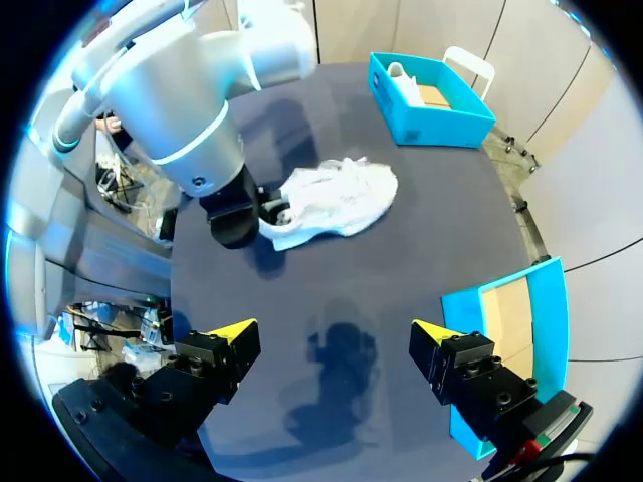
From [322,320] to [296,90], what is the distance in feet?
2.50

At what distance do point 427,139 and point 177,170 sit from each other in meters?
0.58

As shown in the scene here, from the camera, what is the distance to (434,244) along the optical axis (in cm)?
43.8

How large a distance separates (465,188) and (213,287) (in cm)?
68.2

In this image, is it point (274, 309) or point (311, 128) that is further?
point (311, 128)

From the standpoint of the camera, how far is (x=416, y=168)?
0.50 metres

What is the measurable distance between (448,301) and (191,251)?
23.81 inches

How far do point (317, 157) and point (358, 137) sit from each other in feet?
0.43

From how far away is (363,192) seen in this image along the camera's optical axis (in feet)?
1.27

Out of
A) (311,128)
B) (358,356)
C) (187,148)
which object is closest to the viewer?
(187,148)

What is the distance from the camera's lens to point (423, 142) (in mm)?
504

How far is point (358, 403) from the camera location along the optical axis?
1.135 ft

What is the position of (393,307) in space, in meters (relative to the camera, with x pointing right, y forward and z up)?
(0.116, 0.403, -0.122)

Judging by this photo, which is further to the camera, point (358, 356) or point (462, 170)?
point (462, 170)

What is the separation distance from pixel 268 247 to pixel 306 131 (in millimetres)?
356

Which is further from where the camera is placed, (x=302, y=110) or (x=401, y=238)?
(x=302, y=110)

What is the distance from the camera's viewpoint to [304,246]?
0.44 meters

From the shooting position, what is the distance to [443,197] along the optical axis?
1.549 feet

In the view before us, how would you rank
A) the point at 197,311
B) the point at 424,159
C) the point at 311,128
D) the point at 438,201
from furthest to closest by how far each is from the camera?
the point at 311,128, the point at 424,159, the point at 438,201, the point at 197,311

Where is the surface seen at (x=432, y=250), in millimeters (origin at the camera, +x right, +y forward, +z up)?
(214, 434, -8)

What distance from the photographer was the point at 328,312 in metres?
0.40

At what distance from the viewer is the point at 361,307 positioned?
0.41m

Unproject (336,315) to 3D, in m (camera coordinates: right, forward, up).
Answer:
(0.001, 0.402, -0.135)
